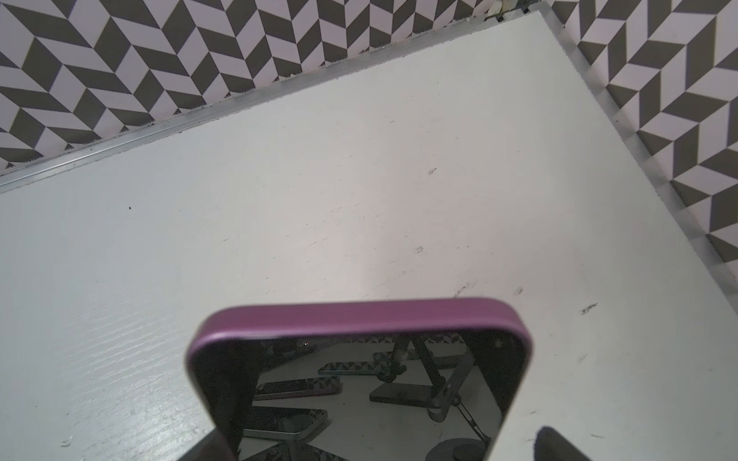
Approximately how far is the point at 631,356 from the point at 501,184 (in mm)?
151

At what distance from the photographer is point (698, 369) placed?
20.4cm

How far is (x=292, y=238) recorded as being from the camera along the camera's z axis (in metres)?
0.233

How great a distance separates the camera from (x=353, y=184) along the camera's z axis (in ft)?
0.826

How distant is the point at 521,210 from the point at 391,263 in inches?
4.53

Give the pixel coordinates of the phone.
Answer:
(354,396)

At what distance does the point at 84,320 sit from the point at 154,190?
0.098 m

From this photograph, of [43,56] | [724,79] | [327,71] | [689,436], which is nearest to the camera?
[689,436]

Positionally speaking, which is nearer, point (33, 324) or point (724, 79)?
point (33, 324)

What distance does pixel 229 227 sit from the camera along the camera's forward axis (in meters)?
0.235

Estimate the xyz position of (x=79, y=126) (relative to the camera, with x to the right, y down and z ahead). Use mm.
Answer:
(-260, -84, 293)

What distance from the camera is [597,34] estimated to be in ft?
1.011

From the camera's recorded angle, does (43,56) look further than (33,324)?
Yes

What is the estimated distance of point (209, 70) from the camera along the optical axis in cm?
30.3

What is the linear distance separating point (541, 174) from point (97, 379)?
357mm

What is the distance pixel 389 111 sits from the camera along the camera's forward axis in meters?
0.280

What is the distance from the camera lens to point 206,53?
0.291m

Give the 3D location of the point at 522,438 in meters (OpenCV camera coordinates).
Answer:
(0.102, 0.129, 0.184)
